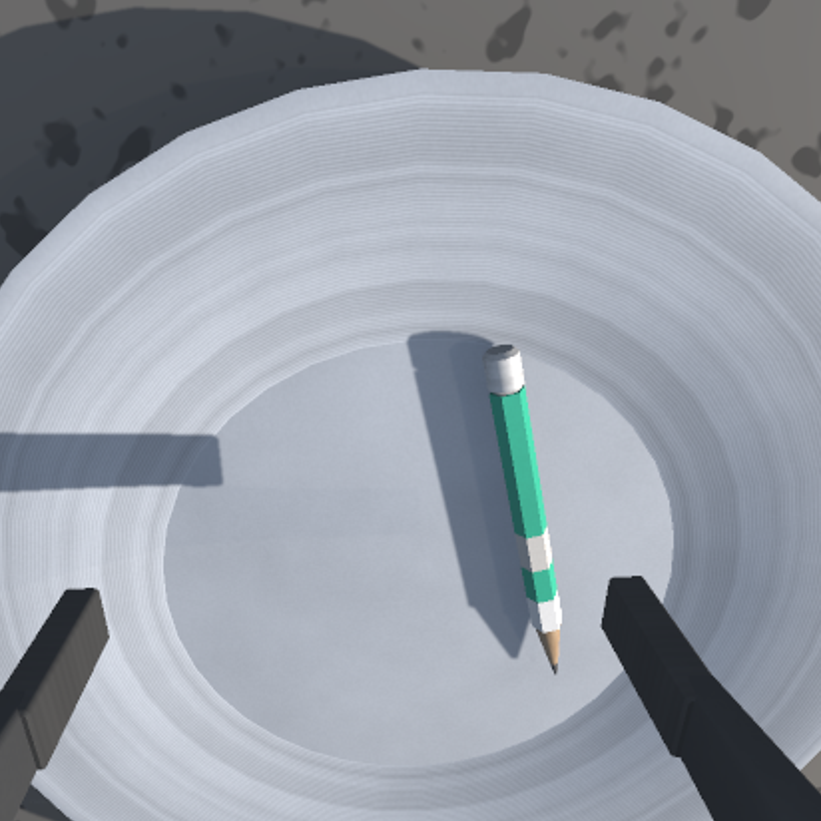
[request] Calculate the end-effector-frame translation, excluding approach, that aligns the gripper with the pencil @ (x=525, y=493). (in cm)
[reply] Lining the jaws up with the pencil @ (x=525, y=493) requires a translation of 3.8 cm right and 0.9 cm up.
[request] Say whether the arm needs to shift left or right to align with pixel (x=60, y=192).
[reply] Relative to the end effector, pixel (x=60, y=192) falls on the left.
[request] How distant is the plate @ (x=359, y=505) from the gripper fingertips? (in cm)
[reply] The gap from the gripper tips to the plate @ (x=359, y=505) is around 3.5 cm.
[request] How long is a straight line from the fingertips to pixel (x=409, y=648)? (in cm)
[reply] Distance from the claw tips to pixel (x=409, y=648) is estimated at 5.6 cm.
[request] Pixel (x=820, y=311), relative to the gripper: left side or right side?
[reply] Relative to the gripper, pixel (x=820, y=311) is on the right.
[request] Please estimate how far the pencil @ (x=525, y=493) lies ahead of the gripper tips along its pointing axis. (in cm)
[reply] Counting only the direction the gripper points, the pencil @ (x=525, y=493) is ahead of the jaw tips by 2.7 cm.
[request] Should the arm shift up or down, in the image from its camera, to be aimed at pixel (x=820, y=311)?
[reply] For pointing at pixel (x=820, y=311), the required shift in the wrist image is up.
[request] Suppose you drive the end effector forward by 1.7 cm. Would you still come up short of pixel (x=60, y=192)?
[reply] yep
